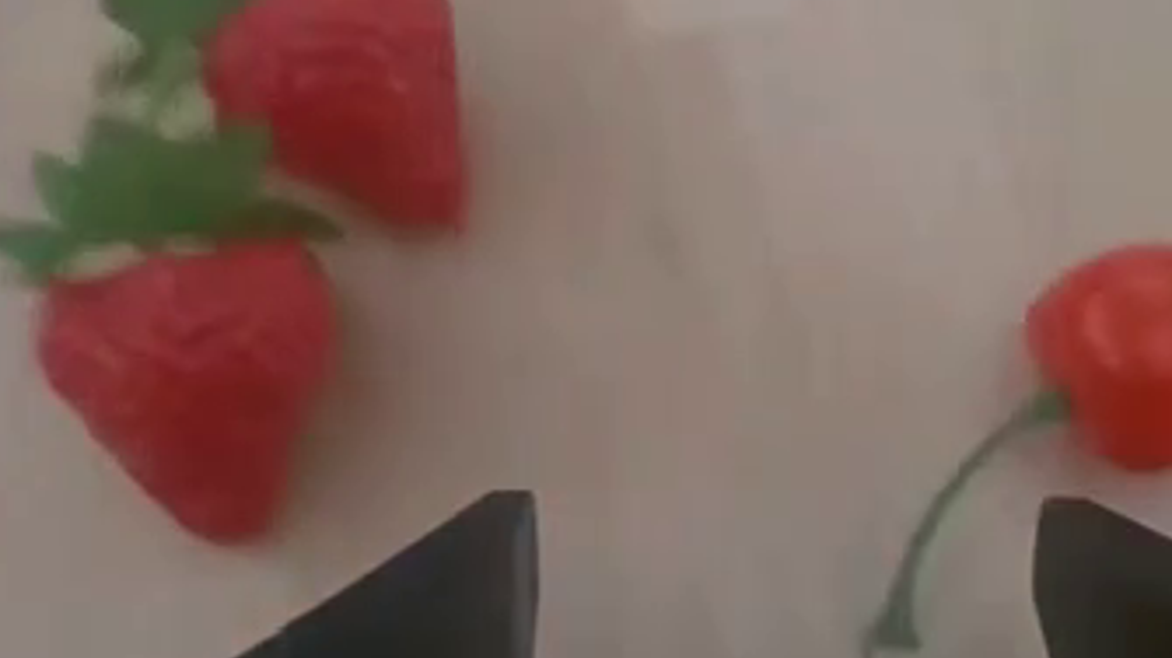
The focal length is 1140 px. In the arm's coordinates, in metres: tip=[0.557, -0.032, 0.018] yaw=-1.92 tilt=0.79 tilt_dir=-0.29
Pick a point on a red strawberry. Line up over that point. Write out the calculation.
Red strawberry: at (334, 54)
Where the gripper would land: (780, 630)
Error right in the image ≈ -0.049 m
Error up in the image ≈ 0.060 m
Image right, in the arm's axes = (cos(yaw), sin(yaw)) = (cos(-1.92), sin(-1.92)) = (-0.342, -0.940)
Image up, in the arm's axes = (-sin(yaw), cos(yaw)) = (0.940, -0.342)
Move = error right × image right + error up × image up = -0.049 × (-0.342, -0.940) + 0.060 × (0.940, -0.342) = (0.073, 0.026) m
New position = tip + move = (0.557, -0.032) + (0.073, 0.026) = (0.630, -0.006) m
Length of the move = √(0.073² + 0.026²) = 0.077 m
Lined up to begin with (within 0.02 m)? 0.077 ≥ 0.02, so no
